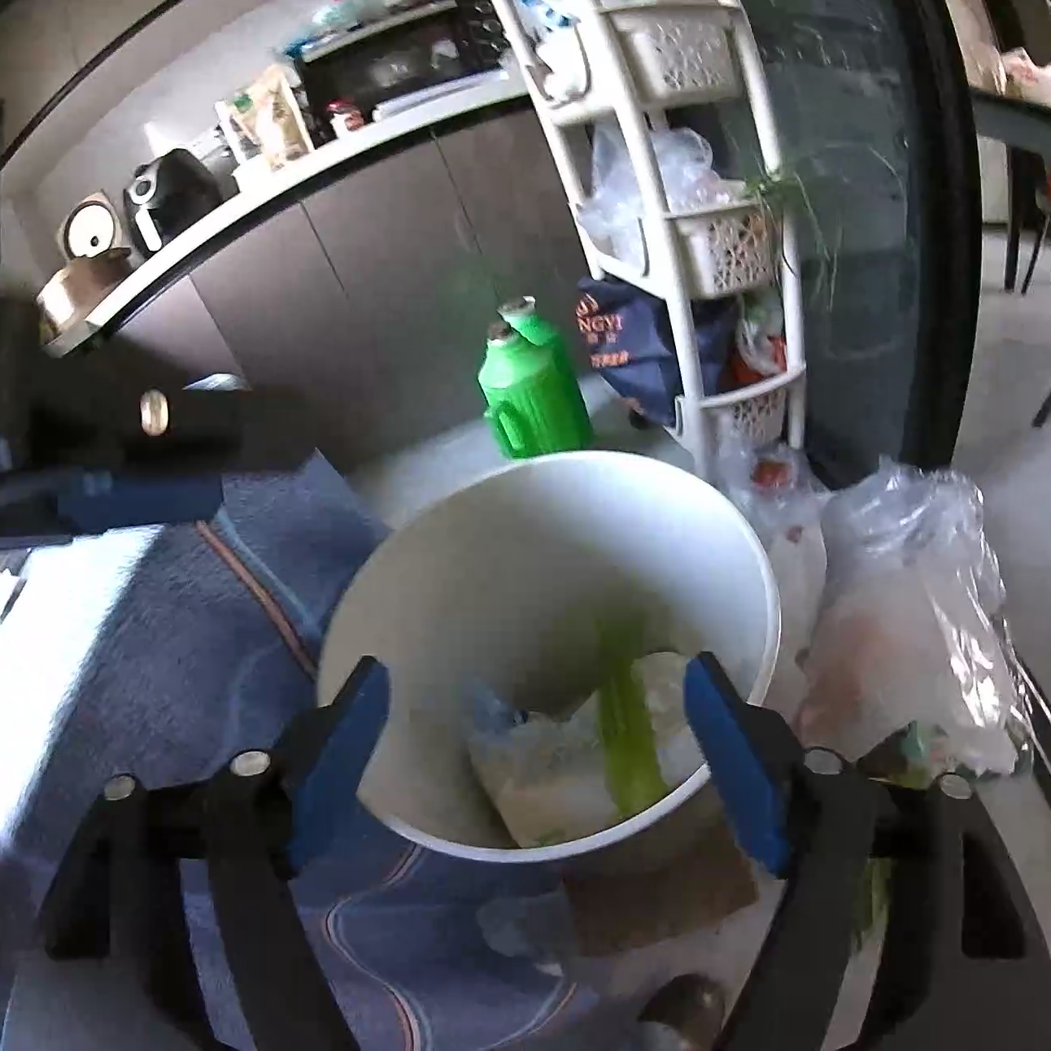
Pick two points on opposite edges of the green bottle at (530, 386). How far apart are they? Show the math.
Actual size ≈ 13.3 cm
Endpoints: (485, 395), (563, 380)
Size in the image = √((563 - 485)² + (395 - 380)²) = 79 px
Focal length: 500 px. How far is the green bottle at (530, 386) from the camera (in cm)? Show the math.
Depth = focal length × actual size / size in the image = 500 × 13.3 / 79 = 84.2 cm
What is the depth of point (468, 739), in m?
0.30
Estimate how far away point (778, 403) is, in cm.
72.5
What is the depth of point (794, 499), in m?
0.72
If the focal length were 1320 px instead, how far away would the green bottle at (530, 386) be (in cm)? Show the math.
Depth = focal length × actual size / size in the image = 1320 × 13.3 / 79 = 222.2 cm
